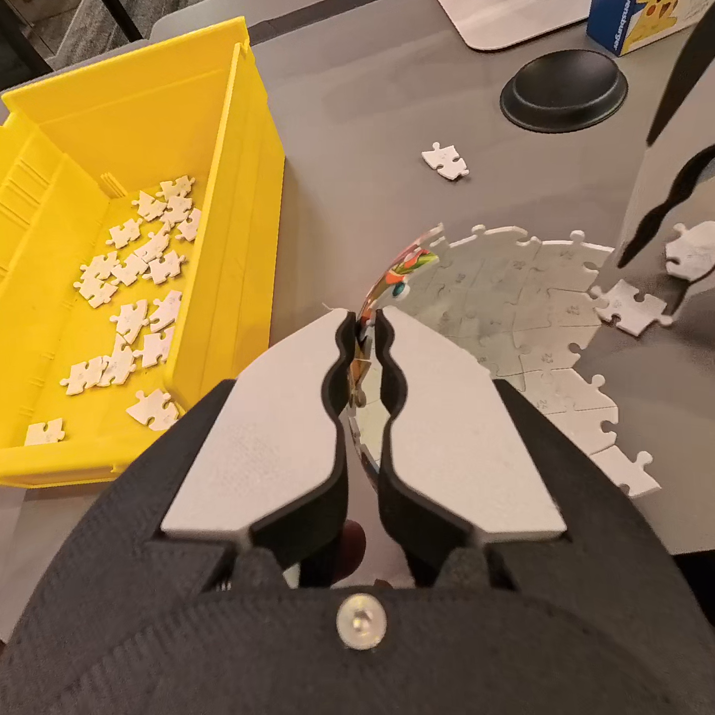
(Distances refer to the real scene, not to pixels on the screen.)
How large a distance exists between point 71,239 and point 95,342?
10.7 cm

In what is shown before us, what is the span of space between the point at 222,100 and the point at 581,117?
0.28 metres

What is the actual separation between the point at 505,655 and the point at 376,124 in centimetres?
38.6

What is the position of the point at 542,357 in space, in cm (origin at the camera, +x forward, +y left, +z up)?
(19.9, -9.3, 0.1)

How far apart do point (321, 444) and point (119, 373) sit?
266 mm

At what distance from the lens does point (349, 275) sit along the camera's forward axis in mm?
282

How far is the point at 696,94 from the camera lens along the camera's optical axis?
0.511 ft

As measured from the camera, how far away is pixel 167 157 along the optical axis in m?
0.36

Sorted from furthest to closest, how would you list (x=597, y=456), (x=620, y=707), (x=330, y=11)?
(x=330, y=11) → (x=597, y=456) → (x=620, y=707)

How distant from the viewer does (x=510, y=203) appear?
10.78 inches

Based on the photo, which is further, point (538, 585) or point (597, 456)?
point (597, 456)

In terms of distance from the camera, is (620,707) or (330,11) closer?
(620,707)

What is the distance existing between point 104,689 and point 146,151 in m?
0.41

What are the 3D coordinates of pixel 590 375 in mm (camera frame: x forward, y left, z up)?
(212, -124, -9)

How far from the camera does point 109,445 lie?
7.97 inches

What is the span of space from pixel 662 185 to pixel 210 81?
12.42 inches

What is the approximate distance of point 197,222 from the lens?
345mm

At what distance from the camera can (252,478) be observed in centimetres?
7.2

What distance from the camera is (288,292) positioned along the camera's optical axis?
0.949 ft

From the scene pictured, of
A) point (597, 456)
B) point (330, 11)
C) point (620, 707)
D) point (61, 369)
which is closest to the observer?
point (620, 707)

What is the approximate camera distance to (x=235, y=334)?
0.713 ft

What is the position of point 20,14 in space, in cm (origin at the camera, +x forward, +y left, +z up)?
(284.7, 243.8, 249.1)

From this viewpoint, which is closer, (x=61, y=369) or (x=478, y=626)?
(x=478, y=626)
